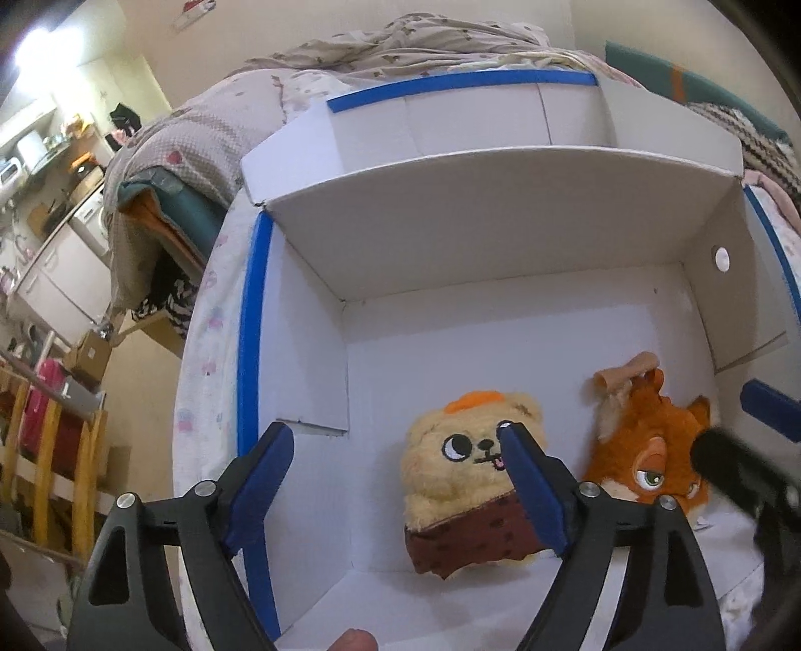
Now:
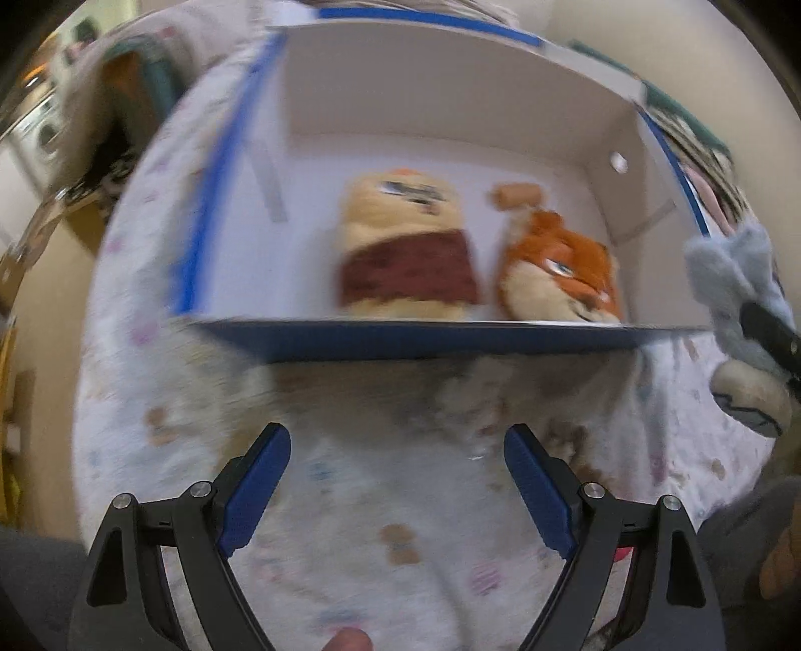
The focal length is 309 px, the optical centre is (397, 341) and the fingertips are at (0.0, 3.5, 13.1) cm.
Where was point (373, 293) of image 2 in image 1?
[439, 569]
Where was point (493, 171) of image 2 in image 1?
[584, 315]
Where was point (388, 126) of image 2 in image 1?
[448, 276]
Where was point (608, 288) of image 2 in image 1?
[698, 478]
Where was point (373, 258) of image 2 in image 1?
[437, 540]
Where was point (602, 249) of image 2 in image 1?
[701, 414]
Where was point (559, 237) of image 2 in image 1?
[654, 428]
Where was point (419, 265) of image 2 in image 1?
[485, 536]
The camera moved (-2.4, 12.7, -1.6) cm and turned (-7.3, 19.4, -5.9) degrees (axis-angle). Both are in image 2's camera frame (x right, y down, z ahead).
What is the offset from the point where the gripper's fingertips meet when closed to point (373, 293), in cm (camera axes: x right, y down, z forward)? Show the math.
In image 1: (439, 569)
Lens distortion: too large to triangulate
Depth ≈ 15.6 cm
Right of the camera = (x - centre x) * depth / focal length = (373 - 397) * 15.6 / 309 = -1.2 cm
Down from the camera = (y - centre y) * depth / focal length = (293 - 341) * 15.6 / 309 = -2.4 cm
From the fingertips = (right, down, depth) - fingertips = (-1.2, -2.4, 15.6) - (0.0, 3.5, 13.1) = (-1.2, -5.9, 2.5) cm
Between the fingers? no
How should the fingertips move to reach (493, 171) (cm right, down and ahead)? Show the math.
In image 1: (584, 315)
Lens distortion: too large to triangulate
Depth ≈ 25.4 cm
Right of the camera ≈ 9.2 cm
Down from the camera ≈ -16.4 cm
From the fingertips = (right, down, depth) - fingertips = (9.2, -16.4, 25.4) - (0.0, 3.5, 13.1) = (9.2, -19.9, 12.3) cm
Between the fingers? no
